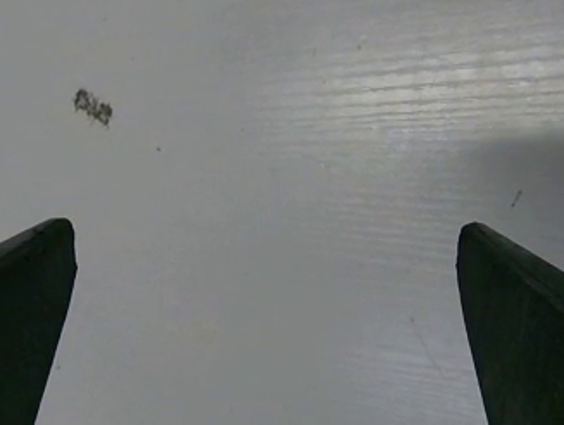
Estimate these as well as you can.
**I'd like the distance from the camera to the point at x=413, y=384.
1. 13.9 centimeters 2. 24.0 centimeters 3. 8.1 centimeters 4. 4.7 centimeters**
2.

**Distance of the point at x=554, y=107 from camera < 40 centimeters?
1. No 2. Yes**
2.

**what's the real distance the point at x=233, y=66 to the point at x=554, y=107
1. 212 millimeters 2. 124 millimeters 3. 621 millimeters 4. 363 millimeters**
2.

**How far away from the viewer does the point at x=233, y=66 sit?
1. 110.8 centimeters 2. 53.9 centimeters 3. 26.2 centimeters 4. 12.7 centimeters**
3.

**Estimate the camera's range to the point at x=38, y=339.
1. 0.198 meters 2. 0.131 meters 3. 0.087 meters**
2.

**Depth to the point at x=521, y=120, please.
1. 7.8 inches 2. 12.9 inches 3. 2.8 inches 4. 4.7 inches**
1.

